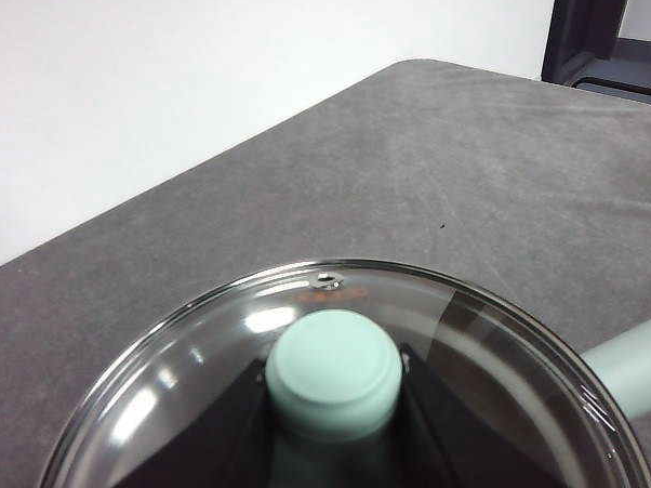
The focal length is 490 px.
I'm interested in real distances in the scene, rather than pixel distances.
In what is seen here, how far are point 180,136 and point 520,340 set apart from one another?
46.0cm

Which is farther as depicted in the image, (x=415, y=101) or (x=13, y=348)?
(x=415, y=101)

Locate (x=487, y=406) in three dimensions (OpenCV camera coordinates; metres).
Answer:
(0.055, 0.055, 0.166)

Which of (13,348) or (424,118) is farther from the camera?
(424,118)

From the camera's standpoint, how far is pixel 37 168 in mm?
447

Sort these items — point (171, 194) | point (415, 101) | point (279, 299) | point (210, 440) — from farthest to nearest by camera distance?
point (415, 101) > point (171, 194) > point (279, 299) > point (210, 440)

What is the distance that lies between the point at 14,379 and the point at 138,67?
0.30 metres

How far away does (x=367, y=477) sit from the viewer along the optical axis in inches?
4.16

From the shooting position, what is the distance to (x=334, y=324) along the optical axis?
11.5 cm

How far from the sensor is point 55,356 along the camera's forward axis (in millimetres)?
362

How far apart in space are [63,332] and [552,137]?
1.747ft

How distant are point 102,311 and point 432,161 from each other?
361 millimetres

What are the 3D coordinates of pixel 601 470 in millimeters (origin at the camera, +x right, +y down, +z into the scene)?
(77, 63, 136)

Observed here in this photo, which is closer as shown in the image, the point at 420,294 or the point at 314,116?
the point at 420,294

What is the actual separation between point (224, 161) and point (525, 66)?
91.4 cm

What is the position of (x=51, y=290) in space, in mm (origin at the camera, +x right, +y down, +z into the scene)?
(-230, 39, 419)

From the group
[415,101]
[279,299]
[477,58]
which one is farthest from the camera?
[477,58]

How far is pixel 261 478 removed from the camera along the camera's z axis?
0.10m

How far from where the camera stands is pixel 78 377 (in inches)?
13.64

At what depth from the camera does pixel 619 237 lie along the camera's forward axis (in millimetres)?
421

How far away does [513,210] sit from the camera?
1.520 feet

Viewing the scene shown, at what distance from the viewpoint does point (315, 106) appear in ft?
2.23
